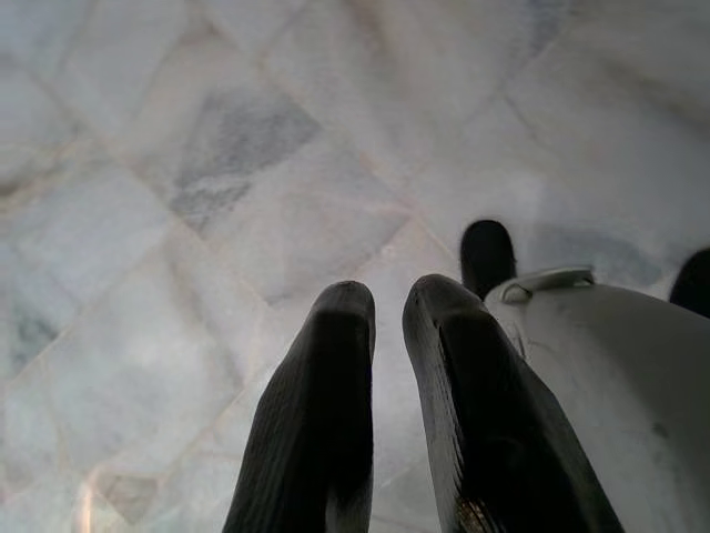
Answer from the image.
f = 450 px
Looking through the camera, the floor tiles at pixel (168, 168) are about 69.4 cm away.
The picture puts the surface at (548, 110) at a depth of 58.9 cm.
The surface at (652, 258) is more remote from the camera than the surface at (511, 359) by 52.1 cm.
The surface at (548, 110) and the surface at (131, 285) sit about 67.2 cm from each other.
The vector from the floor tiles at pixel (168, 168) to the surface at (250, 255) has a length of 18.9 cm.
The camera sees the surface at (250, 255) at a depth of 68.2 cm.
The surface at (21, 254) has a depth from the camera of 76.1 cm.
